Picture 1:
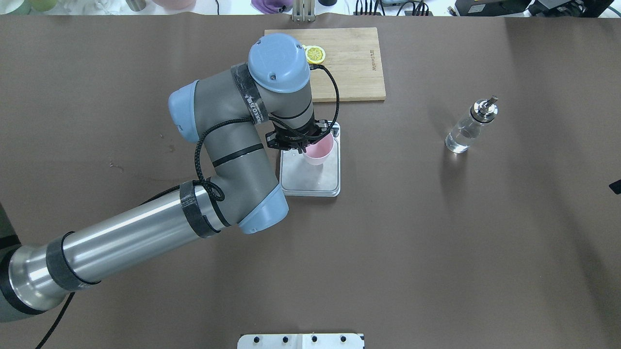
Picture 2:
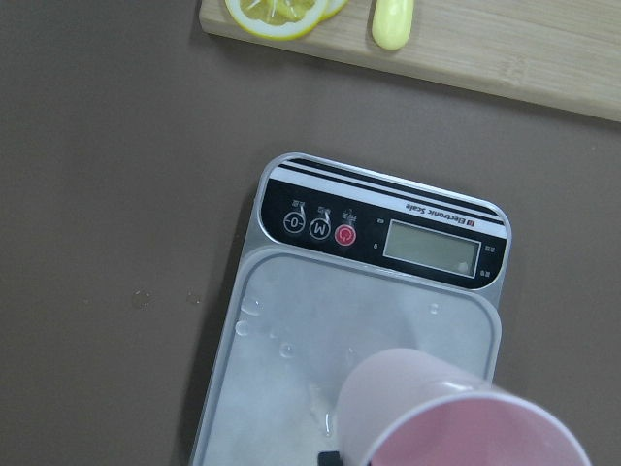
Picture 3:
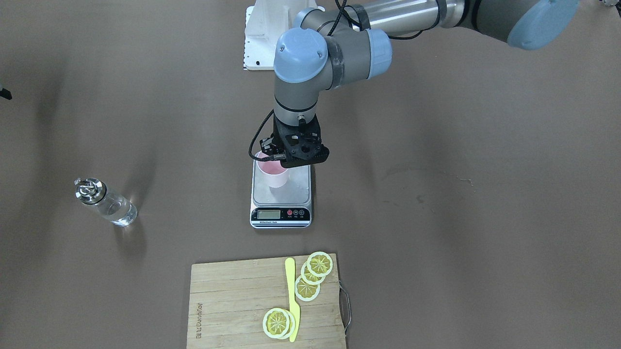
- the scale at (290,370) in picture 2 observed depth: 22.8cm
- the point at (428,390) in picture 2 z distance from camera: 19.9cm
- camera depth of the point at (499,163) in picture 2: 28.3cm
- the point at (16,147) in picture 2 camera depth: 25.6cm
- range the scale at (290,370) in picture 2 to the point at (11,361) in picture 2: 15.9cm
